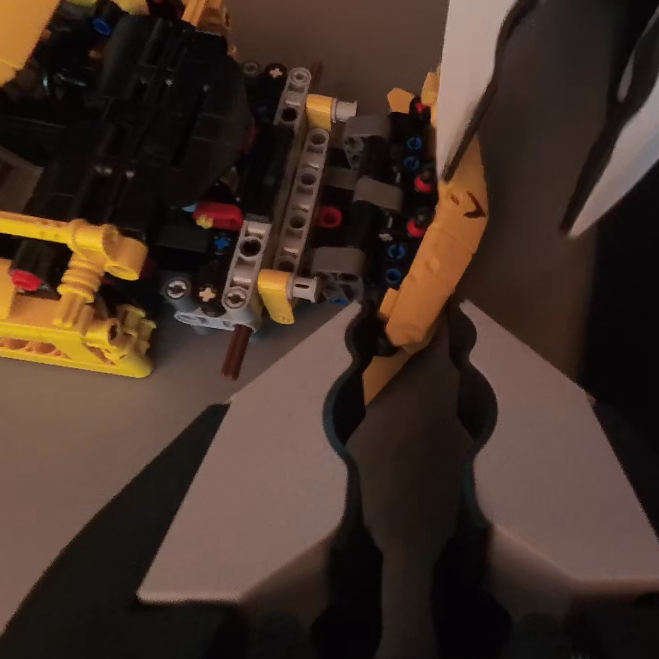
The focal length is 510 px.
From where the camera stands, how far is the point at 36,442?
16.4 centimetres

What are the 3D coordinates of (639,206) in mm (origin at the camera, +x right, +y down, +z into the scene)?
(104, -41, 154)

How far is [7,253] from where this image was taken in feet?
0.47

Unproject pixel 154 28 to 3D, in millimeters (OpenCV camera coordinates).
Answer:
(-46, -85, 160)

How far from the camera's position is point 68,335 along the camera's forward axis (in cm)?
13.6

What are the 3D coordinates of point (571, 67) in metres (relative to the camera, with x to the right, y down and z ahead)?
(0.102, -0.109, 0.200)

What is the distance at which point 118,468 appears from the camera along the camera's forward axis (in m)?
0.16

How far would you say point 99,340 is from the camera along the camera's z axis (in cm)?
14.0

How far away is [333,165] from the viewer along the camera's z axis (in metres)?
0.18

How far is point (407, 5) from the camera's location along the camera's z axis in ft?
0.72

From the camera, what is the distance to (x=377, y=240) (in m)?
0.15

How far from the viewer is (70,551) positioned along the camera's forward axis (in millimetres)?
75
